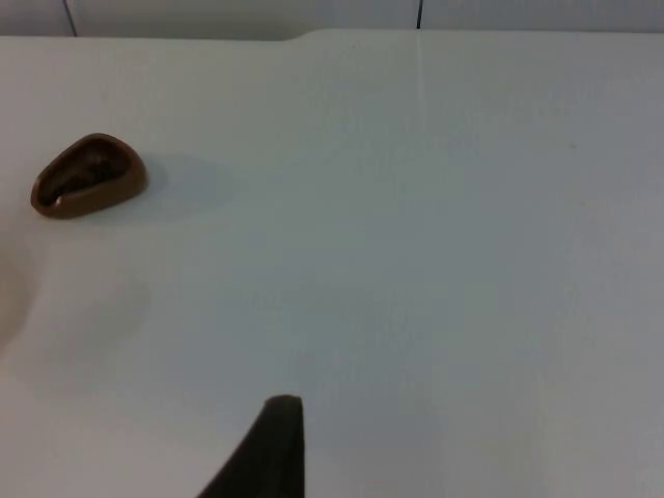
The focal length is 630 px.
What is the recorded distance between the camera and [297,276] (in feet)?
1.600

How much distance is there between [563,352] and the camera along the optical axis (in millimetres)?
444

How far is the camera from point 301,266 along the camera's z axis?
1.623 ft

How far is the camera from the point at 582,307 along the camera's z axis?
469 millimetres

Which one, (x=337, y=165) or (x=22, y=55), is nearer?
(x=337, y=165)

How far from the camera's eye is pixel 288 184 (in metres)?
0.557

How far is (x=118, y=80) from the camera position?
0.659 meters

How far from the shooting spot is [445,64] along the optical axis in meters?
0.681

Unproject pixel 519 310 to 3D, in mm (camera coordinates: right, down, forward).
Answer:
(139, 32, 467)

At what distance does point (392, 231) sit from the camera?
1.706ft

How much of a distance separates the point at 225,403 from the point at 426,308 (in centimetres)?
16.0

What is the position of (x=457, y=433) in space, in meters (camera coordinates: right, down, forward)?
(0.080, 0.106, 0.404)

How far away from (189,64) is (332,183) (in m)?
0.241

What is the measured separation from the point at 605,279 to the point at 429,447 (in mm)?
202

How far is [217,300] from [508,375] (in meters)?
0.216

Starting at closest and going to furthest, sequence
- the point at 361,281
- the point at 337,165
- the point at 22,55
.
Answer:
the point at 361,281, the point at 337,165, the point at 22,55

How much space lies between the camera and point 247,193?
0.549m

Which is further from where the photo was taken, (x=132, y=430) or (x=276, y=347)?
(x=276, y=347)

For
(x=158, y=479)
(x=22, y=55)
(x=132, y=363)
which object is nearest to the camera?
(x=158, y=479)

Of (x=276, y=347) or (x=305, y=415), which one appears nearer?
(x=305, y=415)

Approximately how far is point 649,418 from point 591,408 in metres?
0.036

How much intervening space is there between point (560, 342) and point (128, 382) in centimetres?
30.0

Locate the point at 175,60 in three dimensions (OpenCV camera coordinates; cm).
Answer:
(-16.6, -22.2, 68.4)
